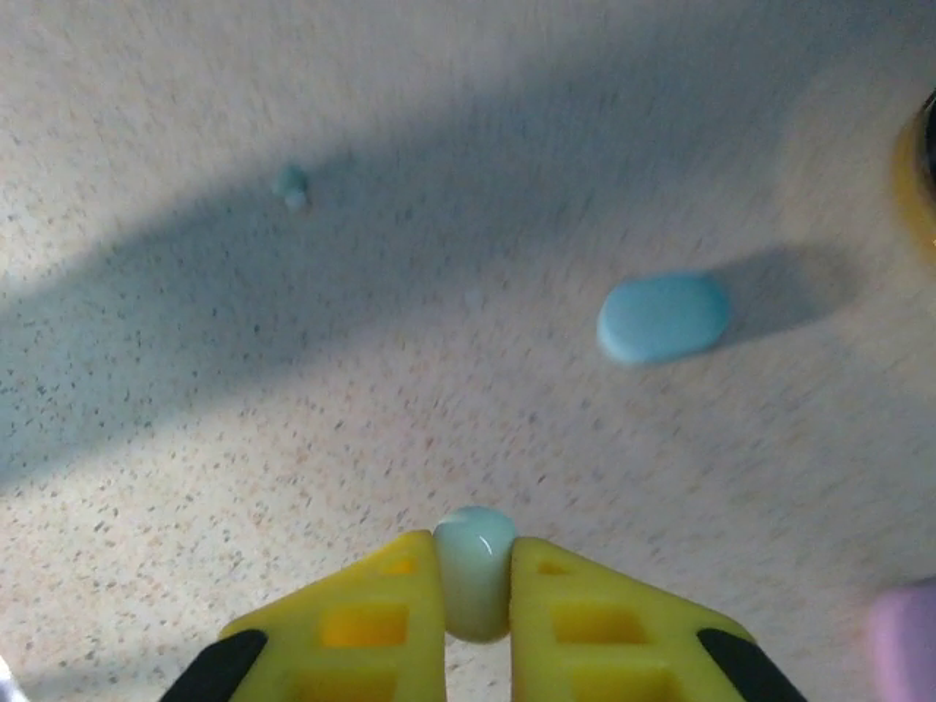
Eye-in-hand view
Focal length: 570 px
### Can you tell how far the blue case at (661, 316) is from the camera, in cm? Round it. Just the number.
27

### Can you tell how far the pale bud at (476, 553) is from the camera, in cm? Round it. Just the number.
9

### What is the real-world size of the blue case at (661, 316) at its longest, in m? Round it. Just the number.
0.06

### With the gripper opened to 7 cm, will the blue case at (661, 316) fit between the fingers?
yes

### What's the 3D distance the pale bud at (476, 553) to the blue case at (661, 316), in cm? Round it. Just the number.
21

